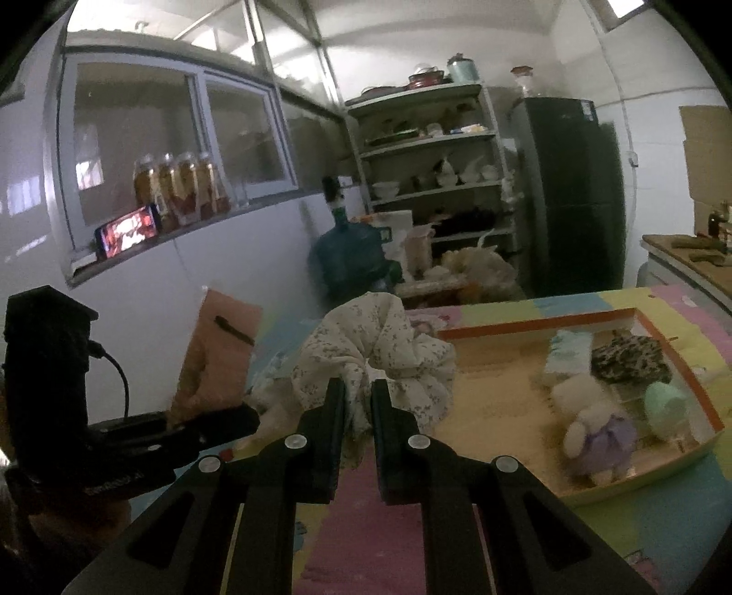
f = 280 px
- Which one's nearer, the orange-rimmed cardboard tray at (540, 321) or the pale pack at (567, 357)?
- The pale pack.
- Along the viewing direction, how far away is point (263, 297)? Use centimeters. Roughly is fine. Don't use digits.
- Seventy-six centimetres.
- At what distance from the camera does point (554, 489) appear? Use centimeters. Roughly is fine. Don't use digits.
- Fourteen centimetres.
- Not the pixel distance, the real one: how far is the orange-rimmed cardboard tray at (540, 321) from the pale pack at (567, 357)? Use centimeters. Roughly is fine. Don't use digits.
- Eight centimetres.
- What depth does the camera see point (525, 464) at? Use centimeters. Roughly is fine. Don't use digits.
- Seventeen centimetres.
- Compute the depth of point (506, 329) in camera coordinates. Use centimeters. Roughly is fine. Don't use digits.
- Thirty-one centimetres.
- How much more distant from the viewpoint is point (276, 215) than point (215, 297)? Use centimeters. Roughly is fine. Don't use digits.
- Seventy-one centimetres.
- Find the depth of point (179, 361). Use centimeters. Roughly is fine. Don't use digits.
- Forty-seven centimetres.
